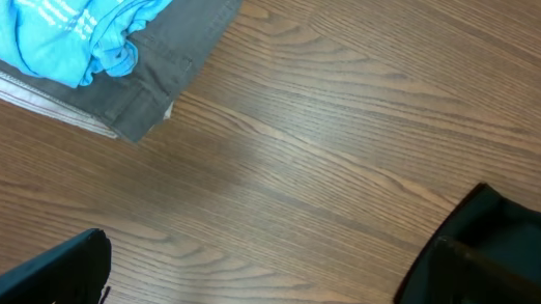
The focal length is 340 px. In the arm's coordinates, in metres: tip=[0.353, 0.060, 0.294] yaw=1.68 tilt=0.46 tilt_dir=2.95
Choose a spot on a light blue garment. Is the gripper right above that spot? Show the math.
Light blue garment: pixel (48, 0)
Where the gripper would land: (233, 152)
Gap right in the image ≈ -0.157 m
Gap up in the image ≈ 0.136 m
Image right, in the arm's axes = (cos(yaw), sin(yaw)) = (cos(1.68), sin(1.68)) = (-0.109, 0.994)
Image up, in the arm's axes = (-sin(yaw), cos(yaw)) = (-0.994, -0.109)
Move = gap right · image right + gap up · image up = -0.157 · (-0.109, 0.994) + 0.136 · (-0.994, -0.109) = (-0.118, -0.171) m
Target = tip + move = (0.353, 0.060) + (-0.118, -0.171) = (0.235, -0.111) m
Distance to move = √((-0.118)² + (-0.171)²) = 0.208 m
Lined up (within 0.02 m)? 0.208 ≥ 0.02, so no
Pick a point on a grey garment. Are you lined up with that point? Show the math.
Grey garment: pixel (126, 102)
Where the gripper would land: (233, 152)
Gap right in the image ≈ -0.098 m
Gap up in the image ≈ 0.053 m
Image right, in the arm's axes = (cos(yaw), sin(yaw)) = (cos(1.68), sin(1.68)) = (-0.109, 0.994)
Image up, in the arm's axes = (-sin(yaw), cos(yaw)) = (-0.994, -0.109)
Move = gap right · image right + gap up · image up = -0.098 · (-0.109, 0.994) + 0.053 · (-0.994, -0.109) = (-0.042, -0.103) m
Target = tip + move = (0.353, 0.060) + (-0.042, -0.103) = (0.311, -0.043) m
Distance to move = √((-0.042)² + (-0.103)²) = 0.111 m
Lined up (within 0.02 m)? 0.111 ≥ 0.02, so no
